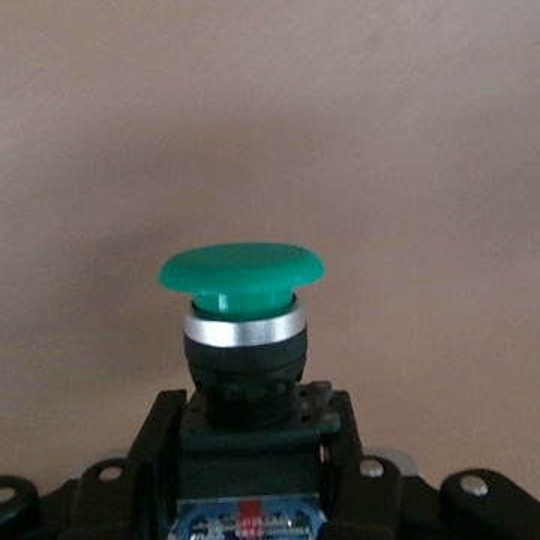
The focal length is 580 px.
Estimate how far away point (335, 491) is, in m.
0.12
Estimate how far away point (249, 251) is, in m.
0.15
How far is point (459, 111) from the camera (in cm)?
29.8
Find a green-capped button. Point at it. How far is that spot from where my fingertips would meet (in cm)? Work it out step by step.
Where the fingertips would meet: at (253, 420), depth ≈ 16.4 cm
Green-capped button: at (243, 281), depth ≈ 12.5 cm
Ahead = object depth − fingertip depth = 12.5 − 16.4 = -3.9 cm
Right of the fingertips ≈ 0.1 cm
Down from the fingertips ≈ -4.4 cm
Straight-line distance = √(ahead² + right² + down²) = √((-3.9)² + 0.1² + (-4.4)²) = 5.9 cm
